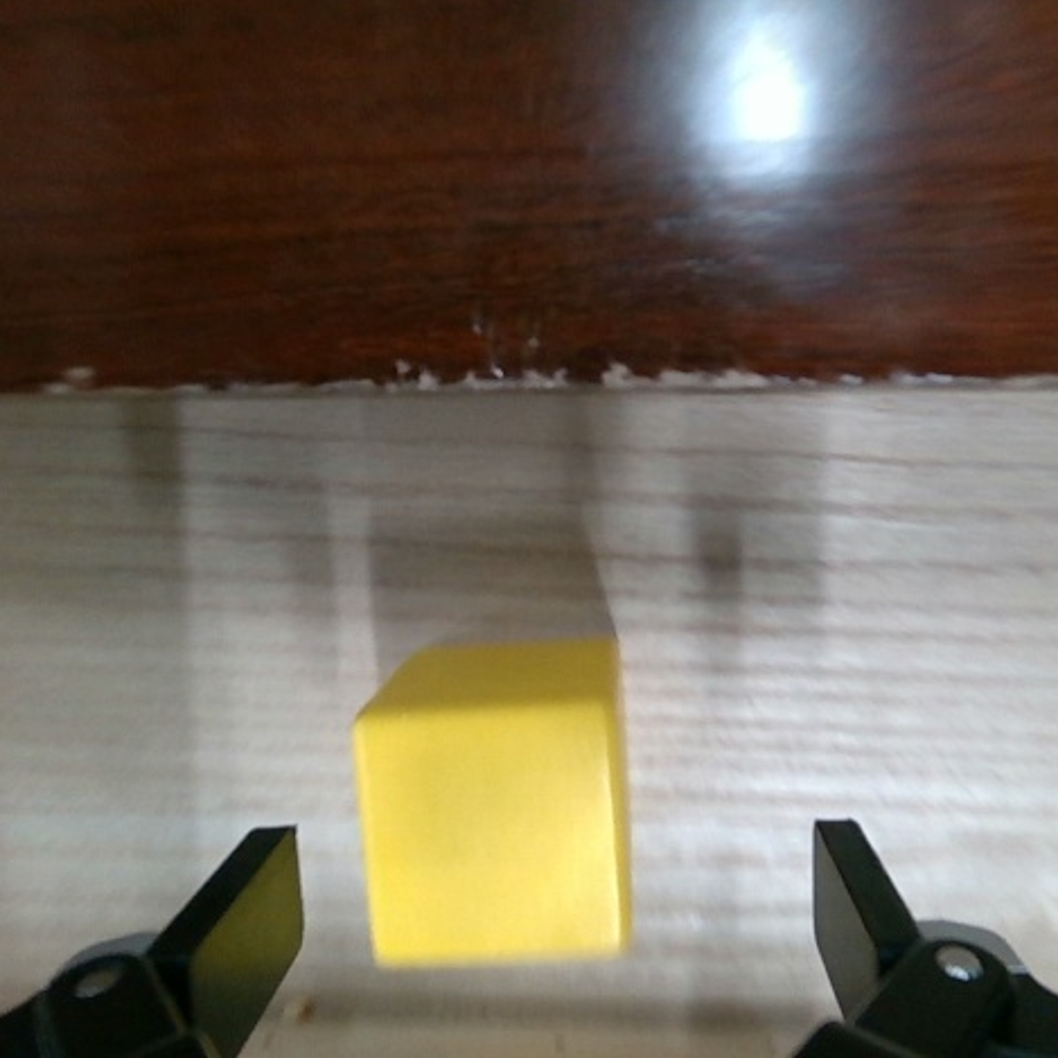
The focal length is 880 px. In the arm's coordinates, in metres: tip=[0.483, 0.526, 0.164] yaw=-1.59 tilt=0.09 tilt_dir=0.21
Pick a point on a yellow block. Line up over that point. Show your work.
Yellow block: at (492, 799)
Spot straight below the gripper: (557, 837)
Error right in the picture ≈ -0.009 m
Error up in the picture ≈ 0.015 m
Picture right, in the arm's axes = (cos(yaw), sin(yaw)) = (cos(-1.59), sin(-1.59)) = (-0.019, -1.000)
Picture up, in the arm's axes = (-sin(yaw), cos(yaw)) = (1.000, -0.019)
Move = error right × picture right + error up × picture up = -0.009 × (-0.019, -1.000) + 0.015 × (1.000, -0.019) = (0.015, 0.009) m
Target = tip + move = (0.483, 0.526) + (0.015, 0.009) = (0.498, 0.535) m
Distance to move = √(0.015² + 0.009²) = 0.017 m
Lined up before the move (within 0.02 m)? 0.017 < 0.02, so yes
